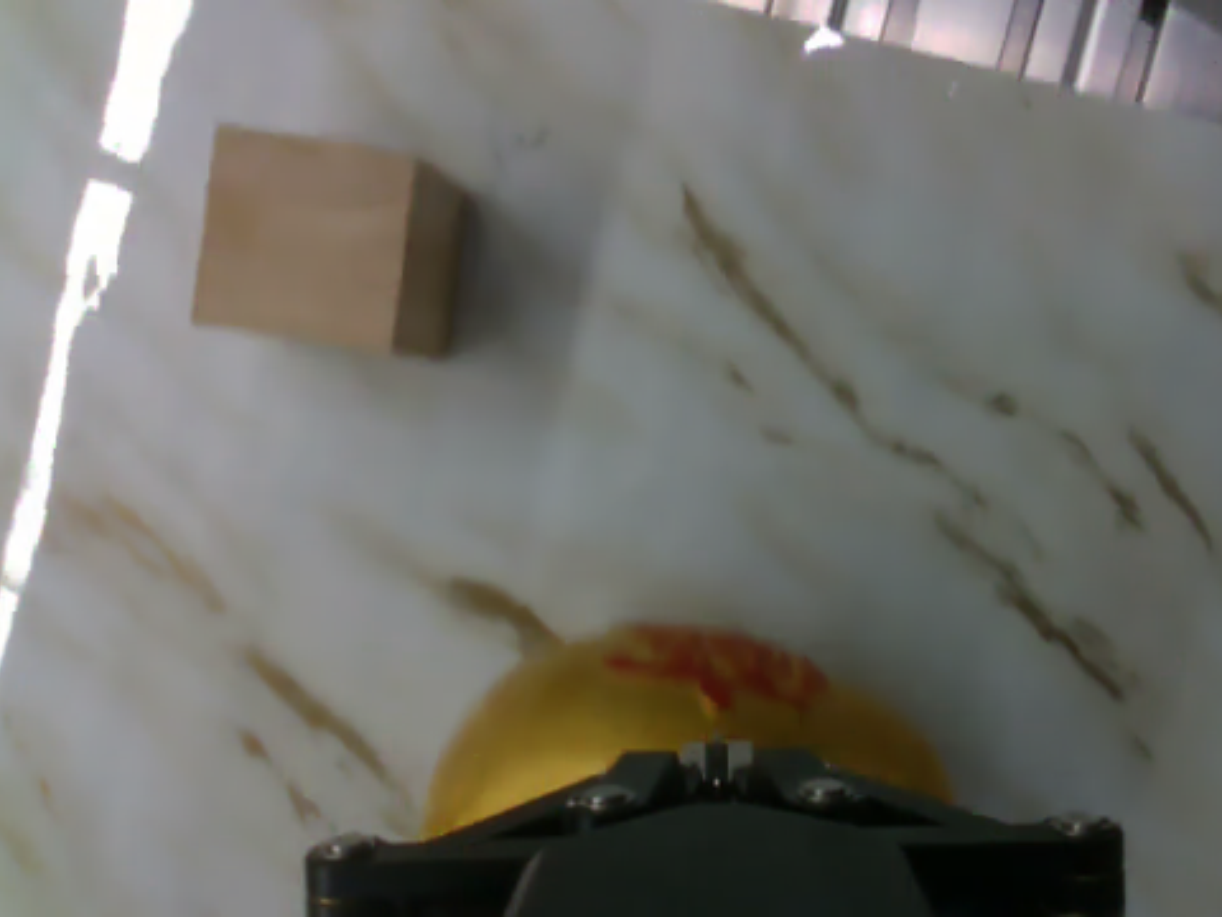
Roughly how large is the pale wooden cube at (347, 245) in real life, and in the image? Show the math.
Physical span ≈ 7.5 cm
Edges: (205, 225), (457, 262)
Span in pixels = √((457 - 205)² + (262 - 225)²) = 255 px
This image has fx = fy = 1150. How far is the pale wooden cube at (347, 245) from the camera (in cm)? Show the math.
Distance from the camera = focal length · physical span / span in pixels = 1150 · 7.5 / 255 = 33.8 cm
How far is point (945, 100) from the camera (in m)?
0.384
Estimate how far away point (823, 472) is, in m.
0.389
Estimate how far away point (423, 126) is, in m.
0.389
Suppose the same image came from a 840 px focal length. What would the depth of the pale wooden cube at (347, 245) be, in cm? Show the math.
Distance from the camera = focal length · physical span / span in pixels = 840 · 7.5 / 255 = 24.7 cm
